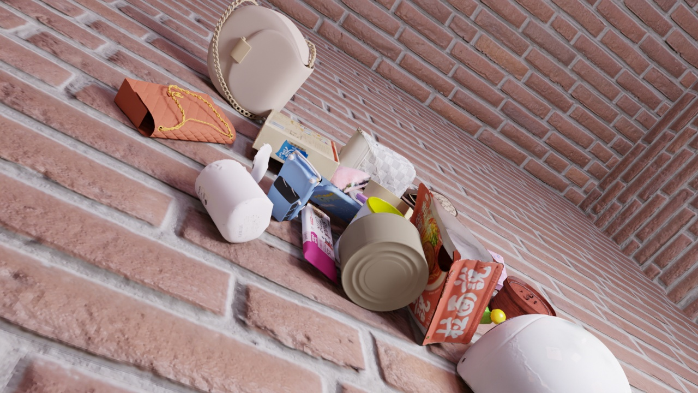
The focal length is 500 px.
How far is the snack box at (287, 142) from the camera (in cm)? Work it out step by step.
Edges: (261, 127), (337, 167)
True span: about 16.9 cm
Span in the image = sqrt((337 - 261)^2 + (167 - 127)^2) = 86 px
Depth = focal length * true span / span in the image = 500 * 16.9 / 86 = 98.3 cm
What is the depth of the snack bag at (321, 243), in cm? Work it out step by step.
Edges: (309, 203), (336, 282)
True span: about 13.4 cm
Span in the image = sqrt((336 - 309)^2 + (282 - 203)^2) = 83 px
Depth = focal length * true span / span in the image = 500 * 13.4 / 83 = 80.7 cm
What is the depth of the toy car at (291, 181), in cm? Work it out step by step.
Edges: (308, 161), (273, 217)
True span: about 9.9 cm
Span in the image = sqrt((308 - 273)^2 + (217 - 161)^2) = 66 px
Depth = focal length * true span / span in the image = 500 * 9.9 / 66 = 75.0 cm
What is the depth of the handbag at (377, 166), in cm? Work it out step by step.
Edges: (345, 144), (409, 186)
True span: about 17.4 cm
Span in the image = sqrt((409 - 345)^2 + (186 - 144)^2) = 77 px
Depth = focal length * true span / span in the image = 500 * 17.4 / 77 = 113.0 cm
